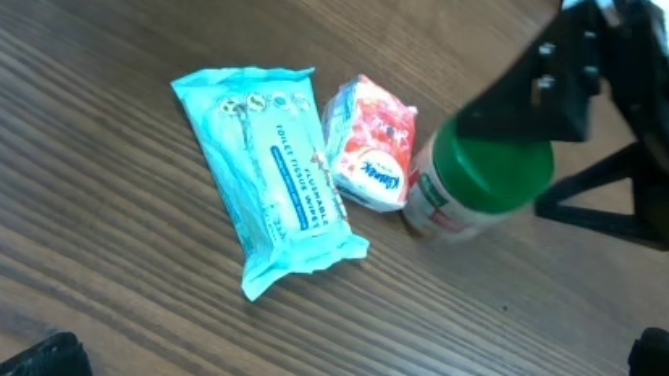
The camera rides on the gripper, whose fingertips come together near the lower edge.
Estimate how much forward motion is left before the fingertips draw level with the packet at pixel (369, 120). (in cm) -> 23.0 cm
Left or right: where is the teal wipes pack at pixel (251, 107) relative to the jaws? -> Left
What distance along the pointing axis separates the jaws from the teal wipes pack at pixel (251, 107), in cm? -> 20.1 cm
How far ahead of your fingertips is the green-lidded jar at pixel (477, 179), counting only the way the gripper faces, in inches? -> 7.3 in
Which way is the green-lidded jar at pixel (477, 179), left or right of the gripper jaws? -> Right
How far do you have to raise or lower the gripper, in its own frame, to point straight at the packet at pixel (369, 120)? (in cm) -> Down 3.8 cm
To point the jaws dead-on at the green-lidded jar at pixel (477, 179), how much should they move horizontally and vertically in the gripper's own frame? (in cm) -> Right 6.3 cm; down 5.6 cm
